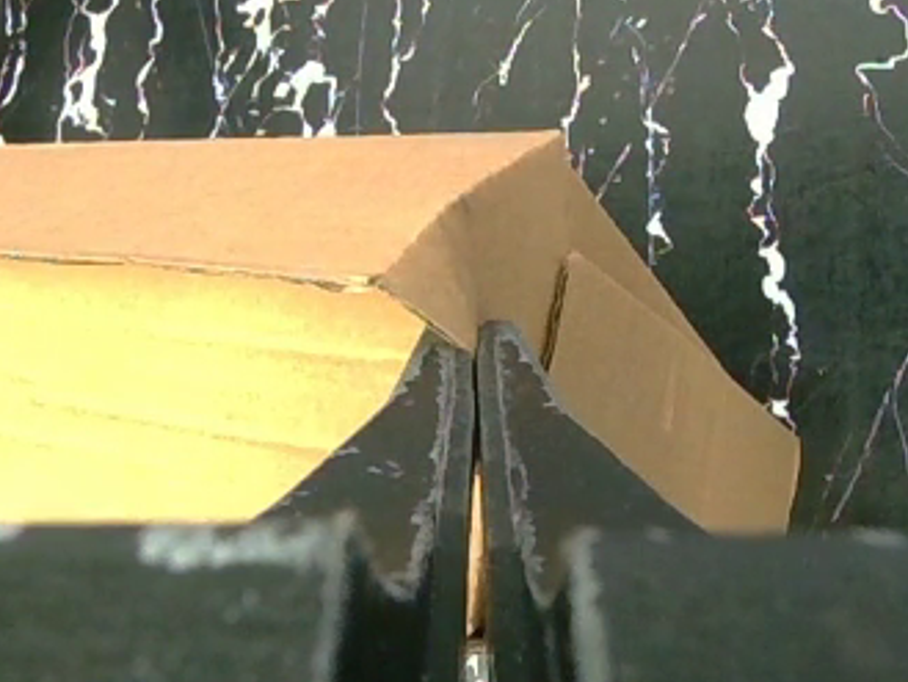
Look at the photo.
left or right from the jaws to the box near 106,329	left
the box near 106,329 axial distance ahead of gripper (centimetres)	3.3
